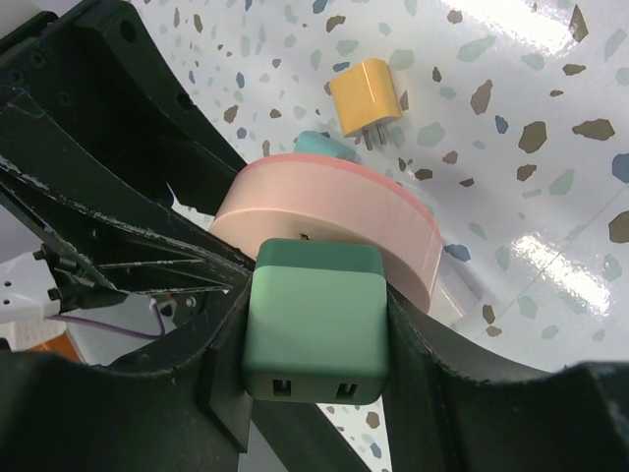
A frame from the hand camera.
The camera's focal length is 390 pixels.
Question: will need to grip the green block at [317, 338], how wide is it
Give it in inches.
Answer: Approx. 1.5 in

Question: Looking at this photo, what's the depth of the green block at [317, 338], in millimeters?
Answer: Approx. 103 mm

